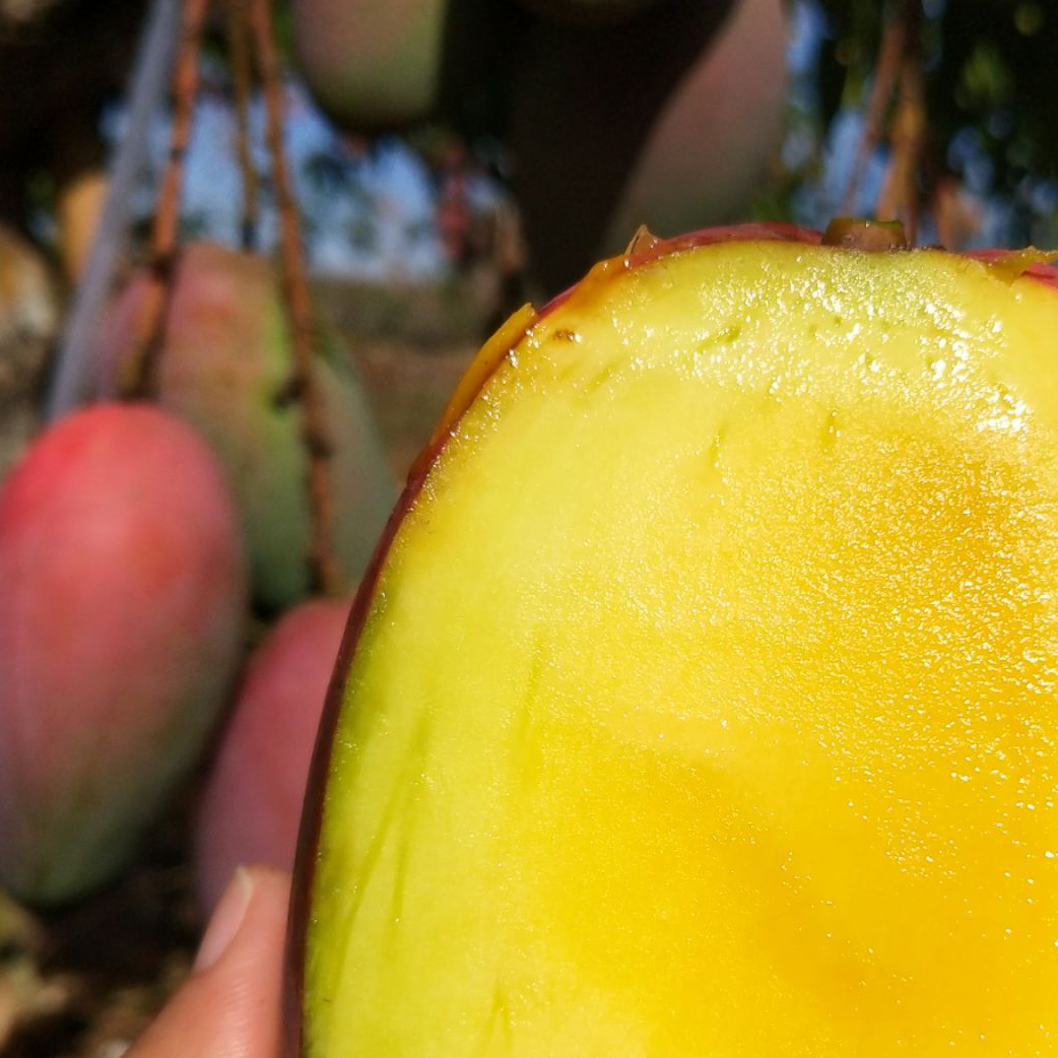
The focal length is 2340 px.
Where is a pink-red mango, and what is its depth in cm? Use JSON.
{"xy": [92, 641], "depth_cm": 52.3}
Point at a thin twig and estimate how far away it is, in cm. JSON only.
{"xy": [291, 255], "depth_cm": 53.9}
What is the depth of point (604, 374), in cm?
39.4
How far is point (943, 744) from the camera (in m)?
0.401
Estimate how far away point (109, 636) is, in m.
0.523
